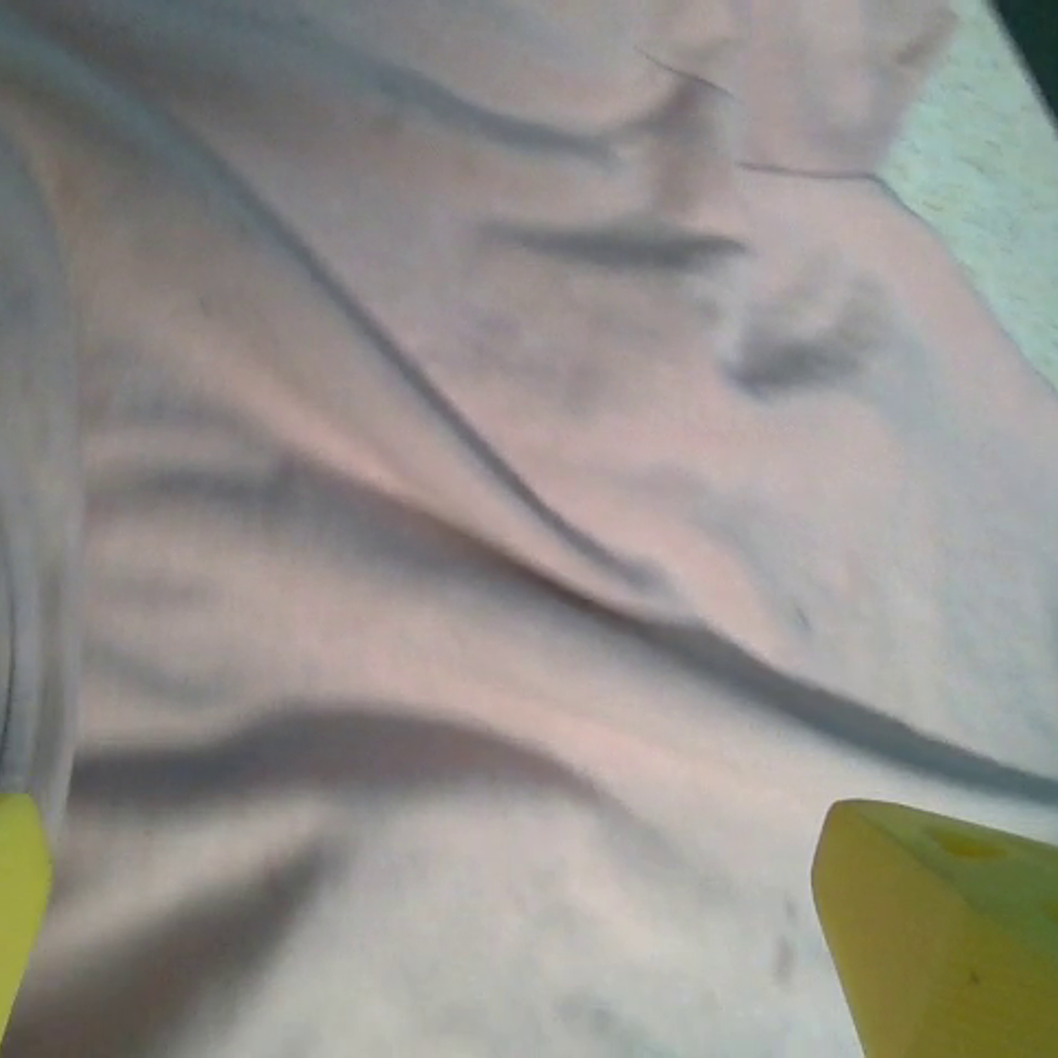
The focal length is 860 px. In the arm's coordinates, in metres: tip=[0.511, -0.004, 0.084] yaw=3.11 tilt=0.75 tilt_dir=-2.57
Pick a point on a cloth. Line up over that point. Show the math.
Cloth: pixel (589, 505)
Spot straight below the gripper: (201, 707)
Offset right in the picture: about 0.089 m
Offset up in the picture: about 0.032 m
Picture right, in the arm's axes = (cos(yaw), sin(yaw)) = (cos(3.11), sin(3.11)) = (-1.000, 0.032)
Picture up, in the arm's axes = (-sin(yaw), cos(yaw)) = (-0.032, -1.000)
Move = offset right * picture right + offset up * picture up = 0.089 * (-1.000, 0.032) + 0.032 * (-0.032, -1.000) = (-0.090, -0.029) m
New position = tip + move = (0.511, -0.004) + (-0.090, -0.029) = (0.421, -0.033) m
Distance to move = sqrt((-0.090)^2 + (-0.029)^2) = 0.095 m
Already lined up (within 0.02 m)? 0.095 >= 0.02, so no
